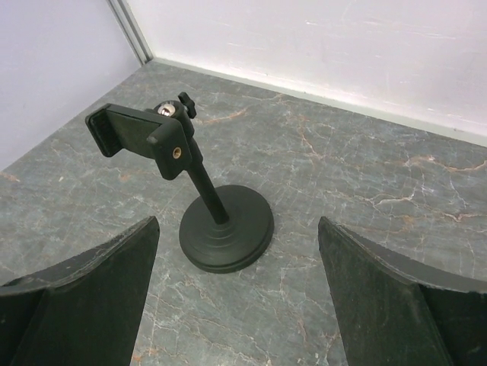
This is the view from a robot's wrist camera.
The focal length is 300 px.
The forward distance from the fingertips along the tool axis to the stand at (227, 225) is 10.0 centimetres.
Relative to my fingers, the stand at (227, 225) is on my left.
